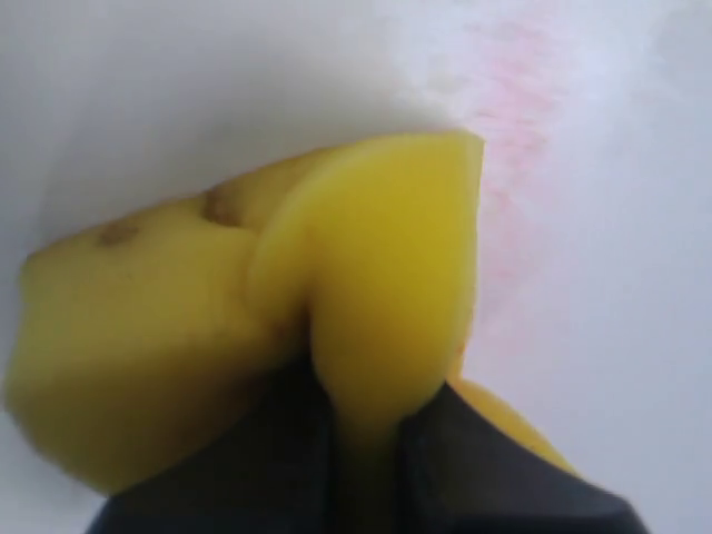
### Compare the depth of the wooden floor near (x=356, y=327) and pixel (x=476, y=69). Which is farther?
Not in this picture.

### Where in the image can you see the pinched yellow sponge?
(x=334, y=300)

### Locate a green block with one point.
No green block in this image.

